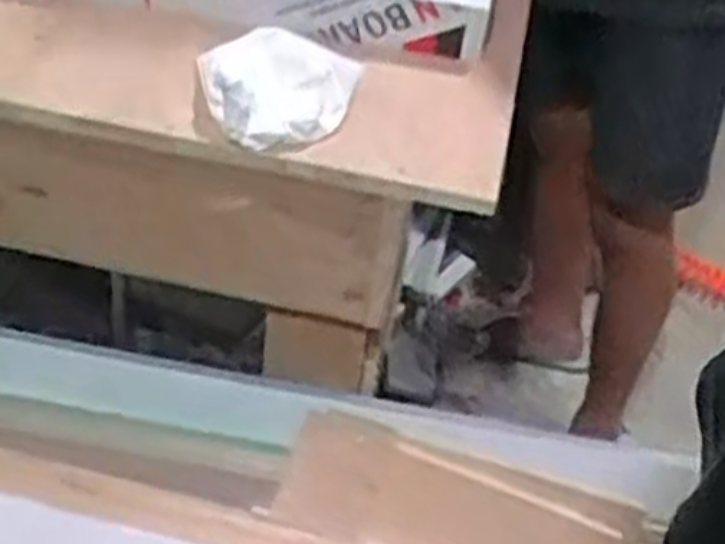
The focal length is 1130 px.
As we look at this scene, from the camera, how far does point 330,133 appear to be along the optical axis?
953mm

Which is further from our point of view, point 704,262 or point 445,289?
point 704,262

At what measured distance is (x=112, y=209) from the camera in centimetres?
99.2

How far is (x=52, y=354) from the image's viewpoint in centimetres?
121.2

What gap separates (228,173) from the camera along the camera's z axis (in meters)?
0.942

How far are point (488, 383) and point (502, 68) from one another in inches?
30.32

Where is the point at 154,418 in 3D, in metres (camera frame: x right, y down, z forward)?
(-0.223, 0.157, 1.202)

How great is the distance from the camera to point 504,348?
1724 mm

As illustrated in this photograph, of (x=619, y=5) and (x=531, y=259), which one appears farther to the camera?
(x=531, y=259)

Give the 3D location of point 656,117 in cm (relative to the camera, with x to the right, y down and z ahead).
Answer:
(32.3, -17.0, 127.1)

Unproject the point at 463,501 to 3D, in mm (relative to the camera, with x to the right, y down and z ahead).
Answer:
(97, 221, 1098)

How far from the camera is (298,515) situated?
1070mm

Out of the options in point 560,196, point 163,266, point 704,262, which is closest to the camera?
point 163,266

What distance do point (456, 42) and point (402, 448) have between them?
38.2 cm

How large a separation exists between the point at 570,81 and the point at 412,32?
0.295 m

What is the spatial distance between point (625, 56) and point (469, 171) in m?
0.348

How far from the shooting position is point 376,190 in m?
0.970

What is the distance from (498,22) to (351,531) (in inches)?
19.27

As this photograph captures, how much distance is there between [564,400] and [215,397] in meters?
0.669

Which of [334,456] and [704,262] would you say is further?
[704,262]

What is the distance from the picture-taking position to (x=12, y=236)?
3.570 feet

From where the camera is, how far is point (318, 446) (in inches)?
42.23

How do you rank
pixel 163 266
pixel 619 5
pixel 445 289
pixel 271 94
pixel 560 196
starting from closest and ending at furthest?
pixel 271 94
pixel 163 266
pixel 619 5
pixel 560 196
pixel 445 289
